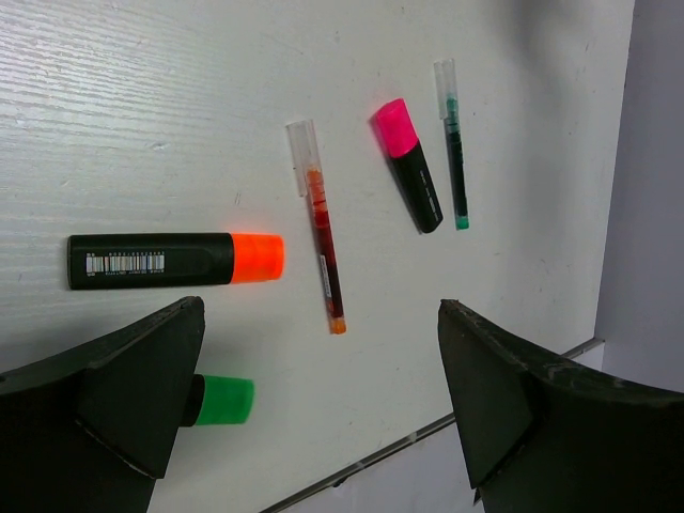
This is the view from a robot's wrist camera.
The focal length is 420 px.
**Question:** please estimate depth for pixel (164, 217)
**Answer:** Around 207 mm.

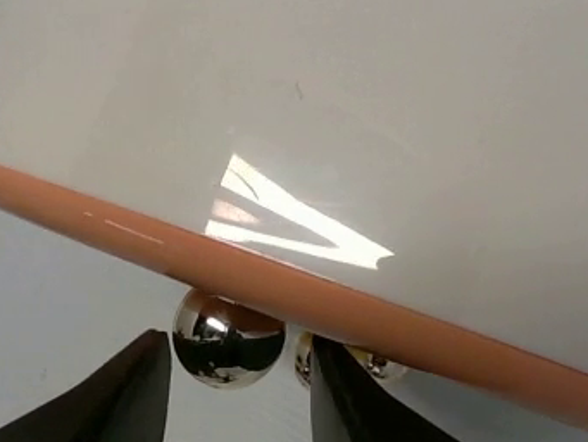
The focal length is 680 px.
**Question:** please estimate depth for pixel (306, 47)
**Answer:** Around 92 mm.

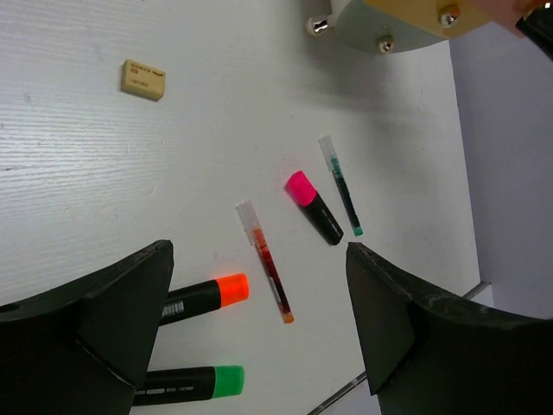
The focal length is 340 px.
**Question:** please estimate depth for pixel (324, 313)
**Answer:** Around 413 mm.

